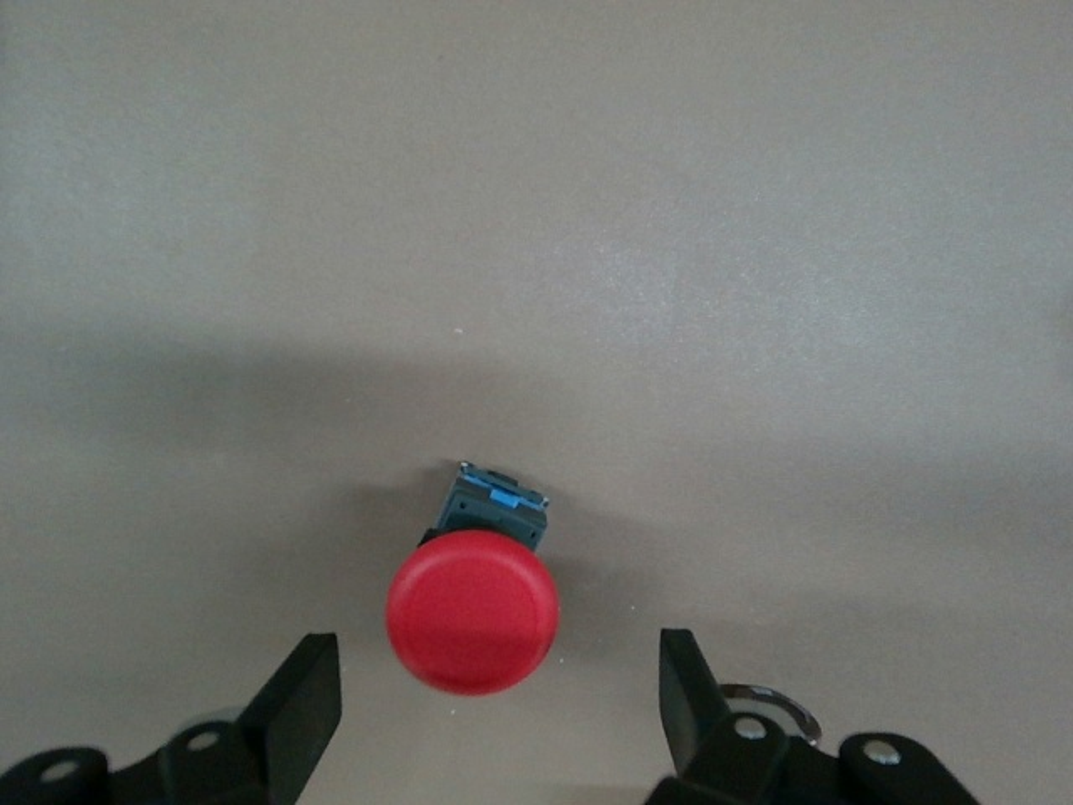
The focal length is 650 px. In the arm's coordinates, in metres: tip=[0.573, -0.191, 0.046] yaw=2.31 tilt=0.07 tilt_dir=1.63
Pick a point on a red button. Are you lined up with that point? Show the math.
Red button: at (471, 614)
Spot straight below the gripper: (500, 655)
Error right in the image ≈ -0.007 m
Error up in the image ≈ 0.012 m
Image right, in the arm's axes = (cos(yaw), sin(yaw)) = (cos(2.31), sin(2.31)) = (-0.674, 0.739)
Image up, in the arm's axes = (-sin(yaw), cos(yaw)) = (-0.739, -0.674)
Move = error right * image right + error up * image up = -0.007 * (-0.674, 0.739) + 0.012 * (-0.739, -0.674) = (-0.004, -0.013) m
New position = tip + move = (0.573, -0.191) + (-0.004, -0.013) = (0.569, -0.204) m
Length of the move = sqrt((-0.004)^2 + (-0.013)^2) = 0.014 m
Lined up (within 0.02 m)? 0.014 < 0.02, so yes
